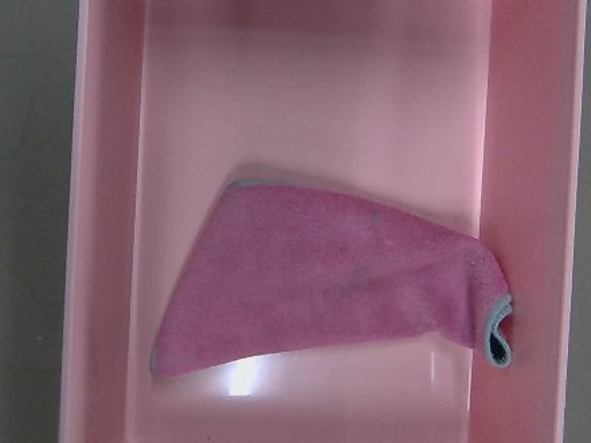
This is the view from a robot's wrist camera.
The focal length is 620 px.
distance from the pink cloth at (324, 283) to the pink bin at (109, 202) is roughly one hundred thirty-seven millimetres
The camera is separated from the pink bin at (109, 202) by three hundred thirty-eight millimetres.
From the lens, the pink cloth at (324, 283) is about three hundred eighty-six millimetres away.
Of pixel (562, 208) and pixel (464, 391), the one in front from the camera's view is pixel (562, 208).
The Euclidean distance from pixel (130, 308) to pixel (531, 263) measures two hundred forty-two millimetres.
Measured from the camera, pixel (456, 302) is three hundred eighty-four millimetres away.
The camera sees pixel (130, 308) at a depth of three hundred ninety-seven millimetres.
